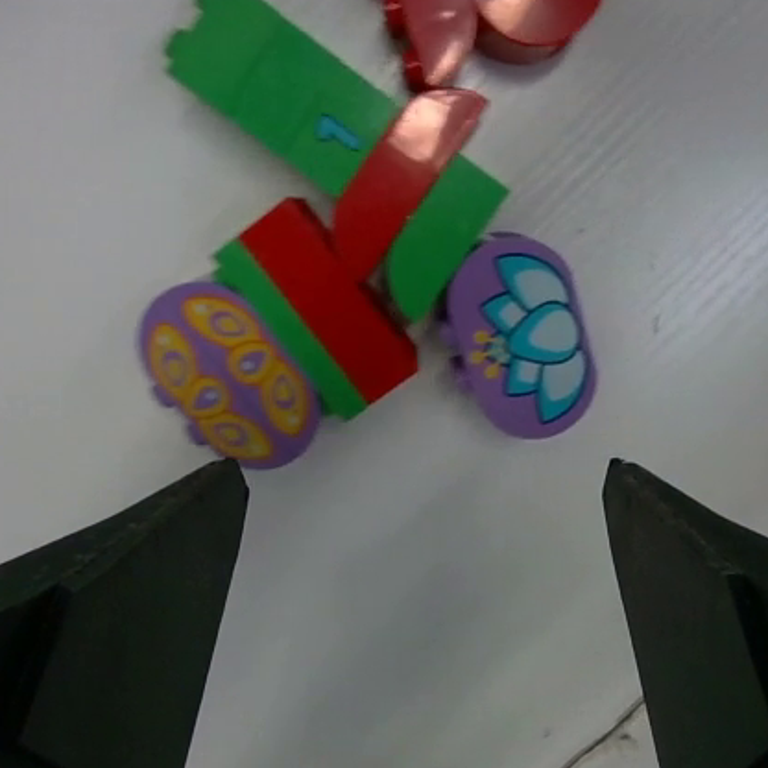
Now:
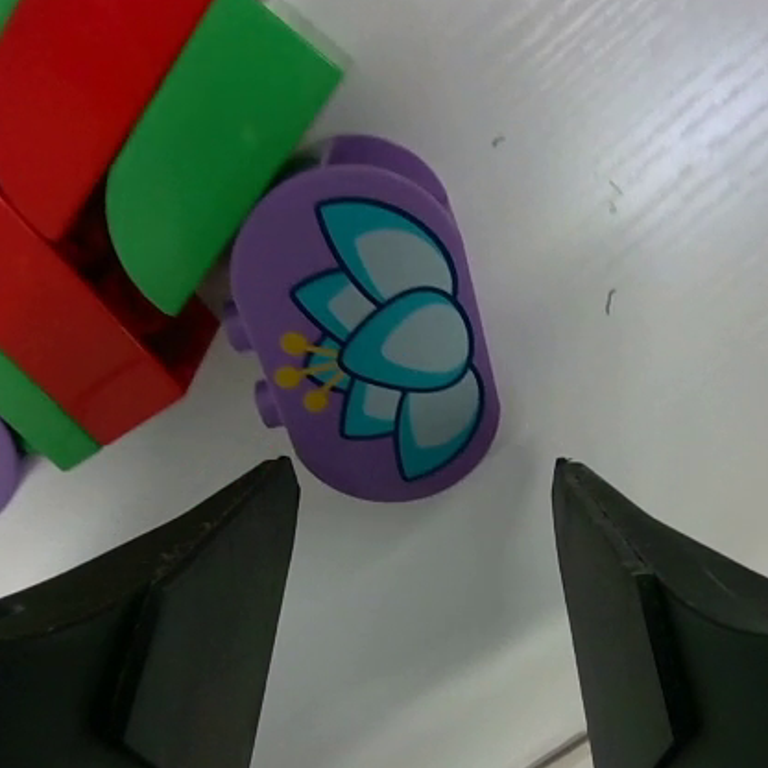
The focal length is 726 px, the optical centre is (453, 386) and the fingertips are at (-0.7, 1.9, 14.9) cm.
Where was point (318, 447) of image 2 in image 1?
[491, 401]
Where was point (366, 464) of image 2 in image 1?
[518, 412]
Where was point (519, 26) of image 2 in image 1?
[590, 168]
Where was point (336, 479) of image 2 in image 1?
[500, 422]
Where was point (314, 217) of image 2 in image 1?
[493, 264]
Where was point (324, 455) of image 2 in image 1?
[494, 406]
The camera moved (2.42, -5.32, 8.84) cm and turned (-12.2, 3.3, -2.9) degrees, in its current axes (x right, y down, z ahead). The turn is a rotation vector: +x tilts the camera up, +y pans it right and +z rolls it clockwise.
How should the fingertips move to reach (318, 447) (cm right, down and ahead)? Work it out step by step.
Match in image 1: (491, 401)
Lens distortion: small
Without the rotation = (491, 401) rotated by (12.2, -3.3, 2.9) degrees = (452, 246)
Shift in y = 246 − 447 = -201 px
Pixels from centre = 246 − 386 = -140 px
Depth = (focal length × move down − pixels from centre × move ahead) ÷ shift = (726 × (-5.32) − (-140) × 8.84) ÷ (-201) = (-3862.32 − (-1237.6)) ÷ (-201) = -2624.72 ÷ (-201) = 13.1 cm
Right of the camera = (x − centre x) × depth ÷ focal length = (318 − 453) × 13.1 ÷ 726 = -2.4 cm
Down from the camera = (y − centre y) × depth ÷ focal length = (447 − 386) × 13.1 ÷ 726 = 1.1 cm
From the fingertips = (right, down, depth) − fingertips = (-2.4, 1.1, 13.1) − (-0.7, 1.9, 14.9) = (-1.7, -0.8, -1.8) cm
Between the fingers? no
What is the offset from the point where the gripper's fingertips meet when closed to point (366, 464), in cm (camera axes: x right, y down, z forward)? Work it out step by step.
Match in image 1: (518, 412)
Lens distortion: small
Without the rotation = (518, 412) rotated by (12.2, -3.3, 2.9) degrees = (479, 259)
Shift in y = 259 − 464 = -205 px
Pixels from centre = 259 − 386 = -127 px
Depth = (focal length × move down − pixels from centre × move ahead) ÷ shift = (726 × (-5.32) − (-127) × 8.84) ÷ (-205) = (-3862.32 − (-1122.68)) ÷ (-205) = -2739.64 ÷ (-205) = 13.4 cm
Right of the camera = (x − centre x) × depth ÷ focal length = (366 − 453) × 13.4 ÷ 726 = -1.6 cm
Down from the camera = (y − centre y) × depth ÷ focal length = (464 − 386) × 13.4 ÷ 726 = 1.4 cm
From the fingertips = (right, down, depth) − fingertips = (-1.6, 1.4, 13.4) − (-0.7, 1.9, 14.9) = (-0.9, -0.5, -1.5) cm
Between the fingers? maybe
